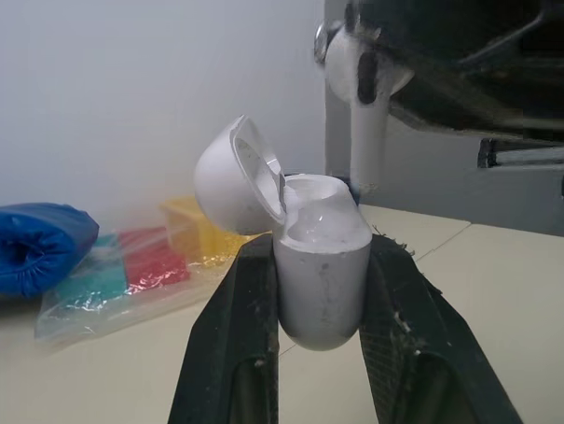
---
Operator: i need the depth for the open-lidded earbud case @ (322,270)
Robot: The depth of the open-lidded earbud case @ (322,270) is 7.0 cm.
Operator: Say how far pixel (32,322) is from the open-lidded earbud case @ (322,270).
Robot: The real-world distance between pixel (32,322) and the open-lidded earbud case @ (322,270) is approximately 41.0 cm.
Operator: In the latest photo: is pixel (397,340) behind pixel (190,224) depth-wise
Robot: Nope.
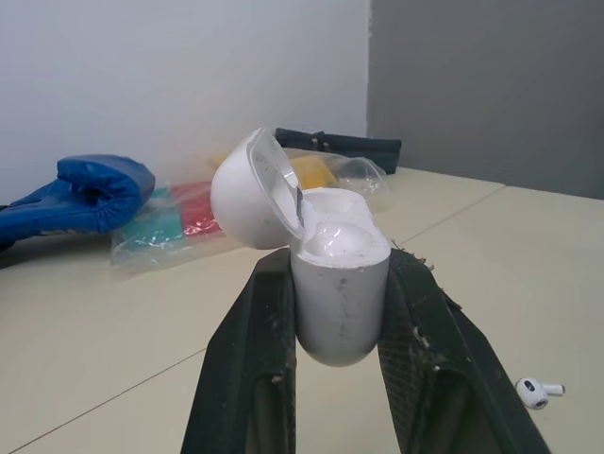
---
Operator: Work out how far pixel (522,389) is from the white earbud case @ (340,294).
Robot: The distance from pixel (522,389) to the white earbud case @ (340,294) is 20.9 cm.
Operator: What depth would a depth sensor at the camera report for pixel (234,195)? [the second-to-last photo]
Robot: The range from the camera to pixel (234,195) is 7.2 cm.
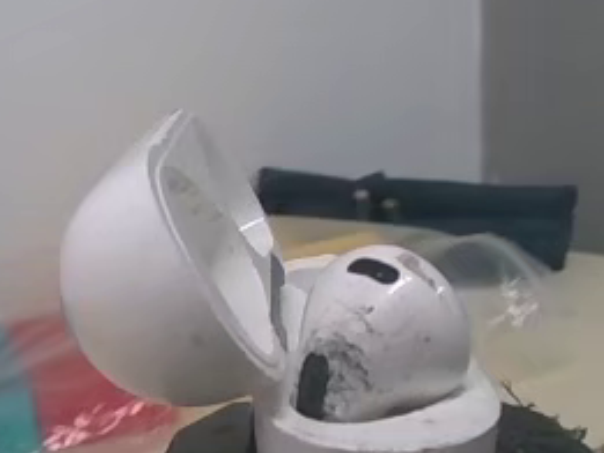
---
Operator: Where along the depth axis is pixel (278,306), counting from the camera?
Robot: The distance from the camera to pixel (278,306) is 7.9 cm.
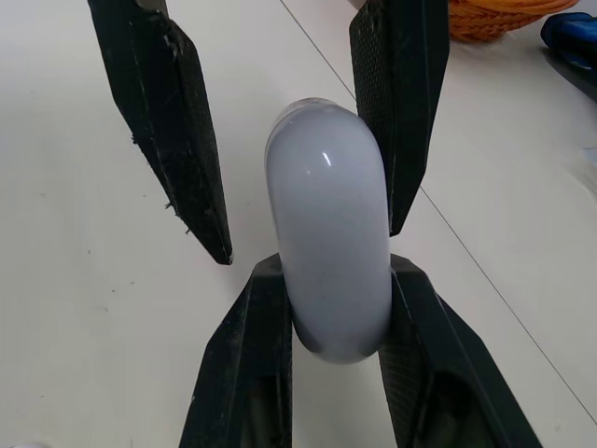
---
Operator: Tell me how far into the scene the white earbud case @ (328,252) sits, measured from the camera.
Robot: From the viewpoint of this photo, the white earbud case @ (328,252) is 6.2 cm away.
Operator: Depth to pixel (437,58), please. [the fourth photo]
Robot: Pixel (437,58) appears at a camera distance of 6.9 cm.
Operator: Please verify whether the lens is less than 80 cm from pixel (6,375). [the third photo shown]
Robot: Yep.
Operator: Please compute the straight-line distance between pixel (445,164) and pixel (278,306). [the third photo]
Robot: Straight-line distance, pixel (445,164) to pixel (278,306): 87.8 cm.
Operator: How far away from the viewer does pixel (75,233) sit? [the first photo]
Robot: The z-distance from the camera to pixel (75,233) is 38.6 cm.
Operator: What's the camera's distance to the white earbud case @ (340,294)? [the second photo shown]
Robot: The camera is separated from the white earbud case @ (340,294) by 7.1 cm.
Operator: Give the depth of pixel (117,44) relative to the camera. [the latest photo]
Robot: The estimated depth of pixel (117,44) from the camera is 6.4 cm.
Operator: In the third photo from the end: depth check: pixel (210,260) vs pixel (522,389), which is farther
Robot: Ranking pixel (210,260) and pixel (522,389) by depth, the farther comes out as pixel (210,260).
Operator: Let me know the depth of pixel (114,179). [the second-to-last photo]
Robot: The depth of pixel (114,179) is 7.5 cm.
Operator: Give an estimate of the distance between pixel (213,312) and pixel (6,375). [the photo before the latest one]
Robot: The 3D distance between pixel (213,312) and pixel (6,375) comes to 43.3 cm.
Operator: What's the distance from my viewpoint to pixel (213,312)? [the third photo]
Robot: The z-distance from the camera to pixel (213,312) is 6.9 cm.
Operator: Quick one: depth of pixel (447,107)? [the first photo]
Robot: The estimated depth of pixel (447,107) from the camera is 6.8 cm.
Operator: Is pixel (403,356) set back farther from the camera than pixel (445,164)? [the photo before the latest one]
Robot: Nope.
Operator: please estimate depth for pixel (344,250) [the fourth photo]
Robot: Looking through the camera, pixel (344,250) is about 6.2 cm away.
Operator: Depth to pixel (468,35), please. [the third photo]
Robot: The z-distance from the camera to pixel (468,35) is 94.3 cm.
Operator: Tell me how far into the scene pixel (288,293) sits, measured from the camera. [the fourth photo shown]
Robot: The distance from the camera to pixel (288,293) is 7.3 cm.
